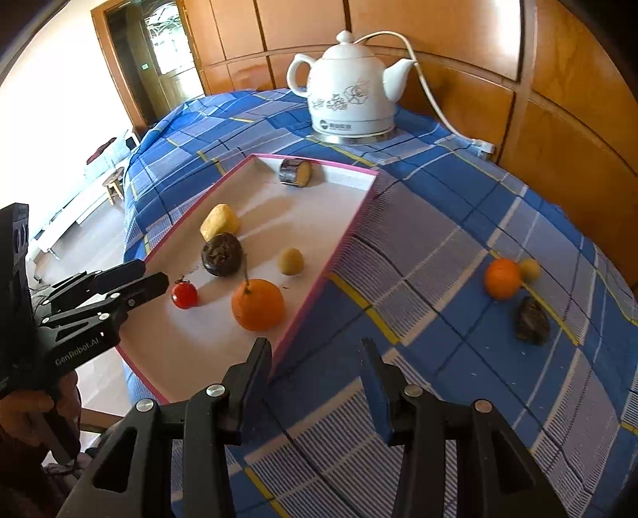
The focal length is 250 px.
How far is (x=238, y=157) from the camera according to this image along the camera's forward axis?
1.196 ft

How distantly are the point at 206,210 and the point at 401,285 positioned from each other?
0.802ft

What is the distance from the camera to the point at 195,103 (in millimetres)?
659

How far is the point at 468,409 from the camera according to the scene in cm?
6.7

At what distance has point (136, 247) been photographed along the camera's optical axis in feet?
0.974

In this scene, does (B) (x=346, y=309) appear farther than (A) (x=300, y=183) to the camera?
No

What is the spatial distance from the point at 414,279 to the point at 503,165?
0.351 meters

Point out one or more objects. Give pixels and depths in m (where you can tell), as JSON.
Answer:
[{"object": "small orange", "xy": [503, 278], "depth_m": 0.171}, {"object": "dark fruit", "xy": [531, 320]}]

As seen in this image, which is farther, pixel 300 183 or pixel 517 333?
pixel 300 183

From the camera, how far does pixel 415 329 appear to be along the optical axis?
18.7cm

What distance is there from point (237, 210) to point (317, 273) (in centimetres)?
14.3

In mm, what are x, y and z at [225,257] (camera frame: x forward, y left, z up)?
(216, 82, 19)

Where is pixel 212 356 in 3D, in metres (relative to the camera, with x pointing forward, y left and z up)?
(0.188, 0.086, -0.067)

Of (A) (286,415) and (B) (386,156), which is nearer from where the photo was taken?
(A) (286,415)

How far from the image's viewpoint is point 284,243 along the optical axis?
245mm

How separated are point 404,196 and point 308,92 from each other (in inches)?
9.90

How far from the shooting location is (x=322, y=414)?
6.17 inches

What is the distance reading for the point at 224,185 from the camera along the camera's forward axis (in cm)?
29.5
